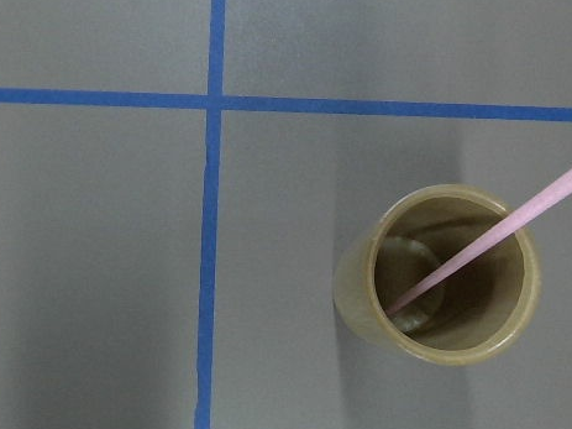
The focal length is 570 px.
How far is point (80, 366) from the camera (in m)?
0.364
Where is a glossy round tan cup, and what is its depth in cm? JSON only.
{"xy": [477, 312], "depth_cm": 30.1}
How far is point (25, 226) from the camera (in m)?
0.372
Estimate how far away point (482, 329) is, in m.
0.275
